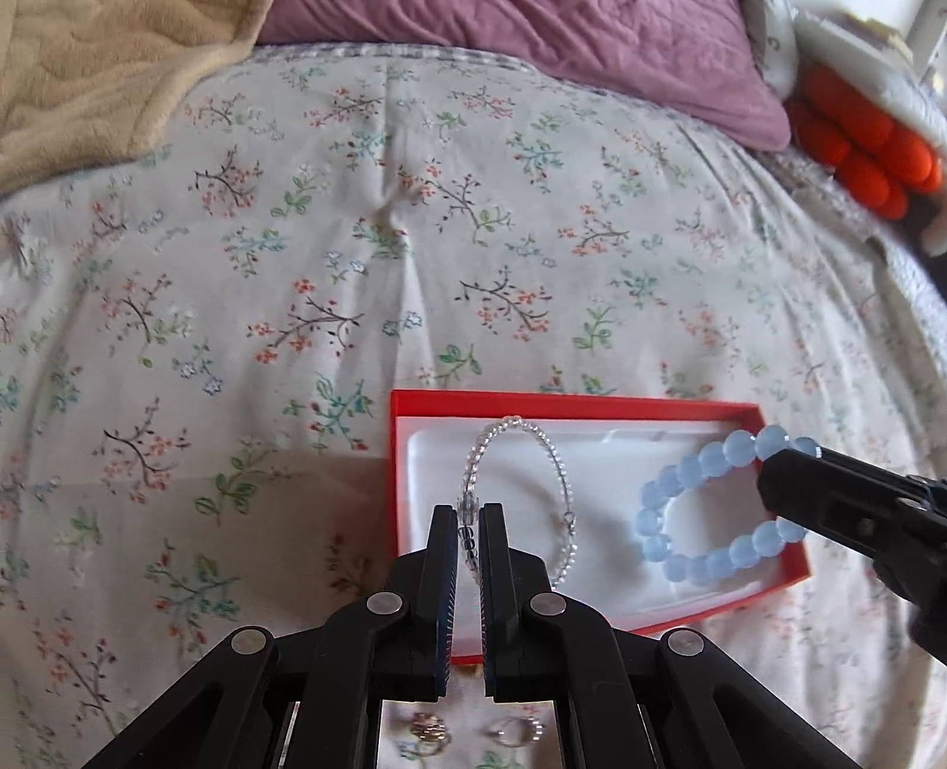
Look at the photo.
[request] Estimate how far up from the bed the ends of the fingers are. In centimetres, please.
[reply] I'd estimate 5.4 cm.
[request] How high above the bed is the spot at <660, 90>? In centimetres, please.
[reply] Its height is 4.9 cm.
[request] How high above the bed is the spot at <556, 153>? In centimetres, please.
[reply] Its height is 2.7 cm.
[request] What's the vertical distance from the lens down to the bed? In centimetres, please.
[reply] The camera is at 18.2 cm.
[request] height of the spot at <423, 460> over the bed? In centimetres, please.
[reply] It's 3.1 cm up.
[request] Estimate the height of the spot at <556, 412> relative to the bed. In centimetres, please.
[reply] It's 3.9 cm up.
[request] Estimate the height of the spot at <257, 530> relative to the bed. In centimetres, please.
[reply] It's 0.0 cm up.
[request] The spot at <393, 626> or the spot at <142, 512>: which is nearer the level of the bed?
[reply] The spot at <142, 512> is lower.
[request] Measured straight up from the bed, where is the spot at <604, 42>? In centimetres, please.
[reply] It's 8.7 cm up.
